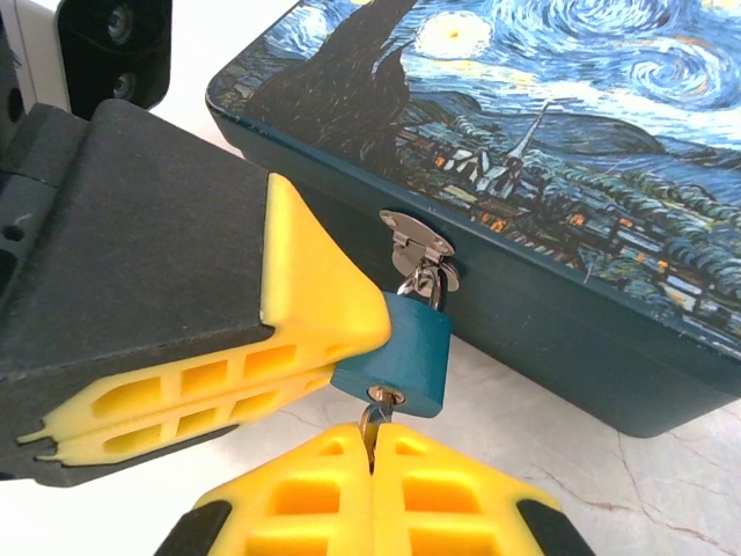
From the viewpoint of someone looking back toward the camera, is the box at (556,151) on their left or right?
left
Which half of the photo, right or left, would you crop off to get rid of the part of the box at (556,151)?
right
